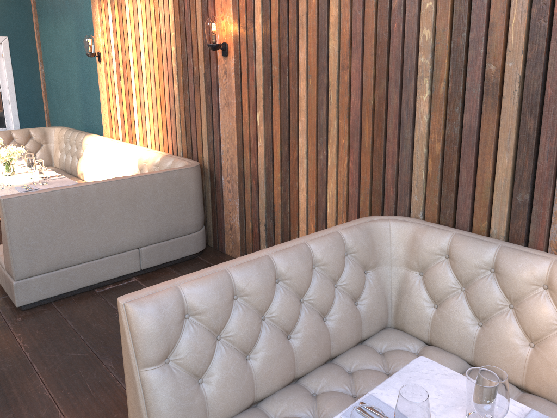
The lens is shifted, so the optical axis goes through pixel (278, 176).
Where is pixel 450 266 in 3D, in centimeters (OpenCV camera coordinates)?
(88, 46, 246)

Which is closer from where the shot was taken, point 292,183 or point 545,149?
point 545,149

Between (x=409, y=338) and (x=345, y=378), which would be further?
(x=409, y=338)

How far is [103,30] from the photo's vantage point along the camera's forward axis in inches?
229

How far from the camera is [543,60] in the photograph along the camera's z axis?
2174mm

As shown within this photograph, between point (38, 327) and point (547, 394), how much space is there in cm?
304

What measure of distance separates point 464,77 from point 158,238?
2764mm

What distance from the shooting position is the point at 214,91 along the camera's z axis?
4.21 meters

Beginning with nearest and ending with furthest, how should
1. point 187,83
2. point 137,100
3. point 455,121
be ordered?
point 455,121 → point 187,83 → point 137,100

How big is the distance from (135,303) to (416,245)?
4.91 ft

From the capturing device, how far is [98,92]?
6389 millimetres

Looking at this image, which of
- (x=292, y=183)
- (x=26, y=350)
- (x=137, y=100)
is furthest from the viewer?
(x=137, y=100)

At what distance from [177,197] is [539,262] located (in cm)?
287

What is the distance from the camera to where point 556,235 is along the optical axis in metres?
2.26

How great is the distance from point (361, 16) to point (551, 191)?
144 cm

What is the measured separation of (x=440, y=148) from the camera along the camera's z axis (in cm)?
263

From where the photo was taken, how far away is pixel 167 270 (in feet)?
13.6

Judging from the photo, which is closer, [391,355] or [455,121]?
[391,355]

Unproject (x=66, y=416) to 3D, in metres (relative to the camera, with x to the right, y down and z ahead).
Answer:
(-1.07, 1.21, 2.43)

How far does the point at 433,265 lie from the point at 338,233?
0.53 m

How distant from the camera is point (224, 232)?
14.7 feet

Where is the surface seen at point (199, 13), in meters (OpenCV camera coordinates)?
(-0.69, -1.42, 4.19)

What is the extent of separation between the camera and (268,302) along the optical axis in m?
2.15
